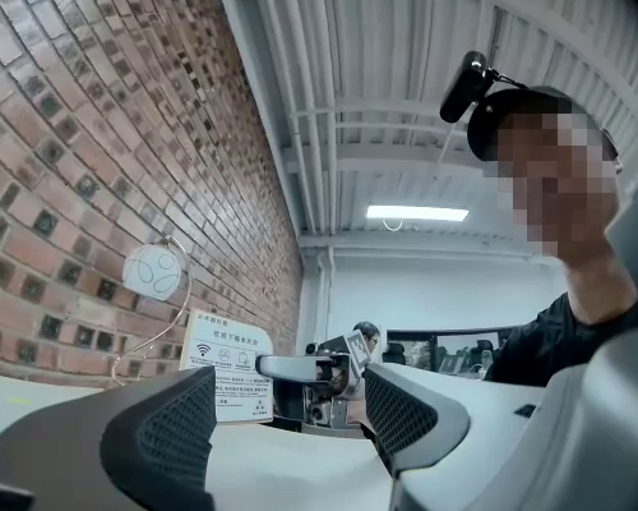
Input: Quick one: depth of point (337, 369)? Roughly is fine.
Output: approximately 25 centimetres
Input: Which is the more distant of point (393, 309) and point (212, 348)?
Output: point (393, 309)
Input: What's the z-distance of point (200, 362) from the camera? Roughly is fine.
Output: approximately 16 centimetres
